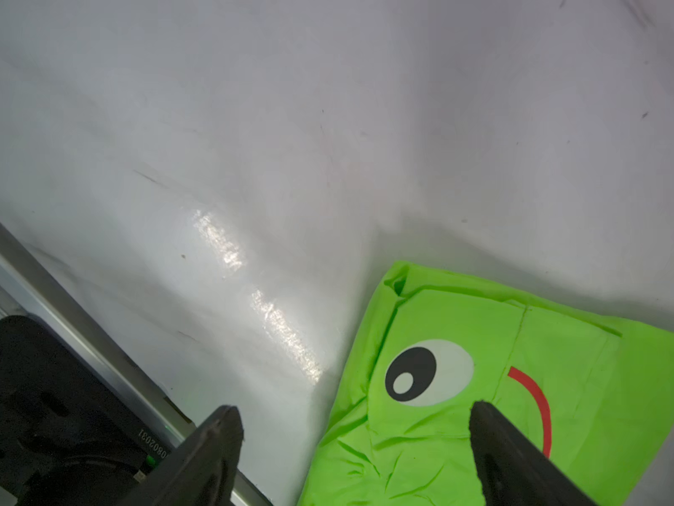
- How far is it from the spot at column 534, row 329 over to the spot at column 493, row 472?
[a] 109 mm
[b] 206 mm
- a
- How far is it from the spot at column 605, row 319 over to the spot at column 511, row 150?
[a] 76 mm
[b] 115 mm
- b
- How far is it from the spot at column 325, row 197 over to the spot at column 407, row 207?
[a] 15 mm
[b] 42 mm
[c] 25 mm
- b
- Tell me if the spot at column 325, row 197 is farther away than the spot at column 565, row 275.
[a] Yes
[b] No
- b
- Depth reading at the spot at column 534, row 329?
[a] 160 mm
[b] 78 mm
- a
